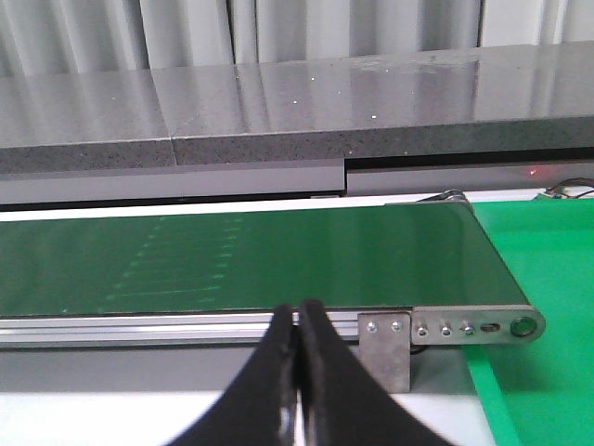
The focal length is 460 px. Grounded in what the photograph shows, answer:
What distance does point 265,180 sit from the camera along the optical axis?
24.51 inches

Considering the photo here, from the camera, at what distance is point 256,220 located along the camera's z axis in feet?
1.38

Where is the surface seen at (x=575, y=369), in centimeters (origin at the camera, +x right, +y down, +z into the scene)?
(19.9, 11.1, 32.5)

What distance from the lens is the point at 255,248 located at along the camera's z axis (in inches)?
14.84

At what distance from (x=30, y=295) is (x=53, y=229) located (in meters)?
0.11

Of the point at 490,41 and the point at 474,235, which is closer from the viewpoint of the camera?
the point at 474,235

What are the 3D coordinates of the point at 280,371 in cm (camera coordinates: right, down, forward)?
(-0.2, 2.8, 8.1)

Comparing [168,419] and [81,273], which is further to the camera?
[81,273]

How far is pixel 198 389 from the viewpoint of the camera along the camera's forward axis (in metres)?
0.34

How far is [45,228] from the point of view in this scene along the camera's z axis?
1.439 feet

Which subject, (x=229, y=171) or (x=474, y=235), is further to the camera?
(x=229, y=171)

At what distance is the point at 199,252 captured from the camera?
1.243ft

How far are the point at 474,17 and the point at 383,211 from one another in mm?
910

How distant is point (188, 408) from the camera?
326mm

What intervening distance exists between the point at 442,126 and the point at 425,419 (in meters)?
0.36

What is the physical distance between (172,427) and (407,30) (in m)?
1.07

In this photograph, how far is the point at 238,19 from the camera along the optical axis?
1.13 metres

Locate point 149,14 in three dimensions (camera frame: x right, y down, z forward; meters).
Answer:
(-0.360, -0.493, 1.151)

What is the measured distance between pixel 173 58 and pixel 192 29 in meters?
0.10

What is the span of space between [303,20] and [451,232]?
941 millimetres

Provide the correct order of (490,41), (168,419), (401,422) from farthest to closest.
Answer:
(490,41) → (168,419) → (401,422)

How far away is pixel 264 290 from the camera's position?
0.33m

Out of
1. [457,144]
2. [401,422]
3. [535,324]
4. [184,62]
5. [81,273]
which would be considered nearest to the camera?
[401,422]
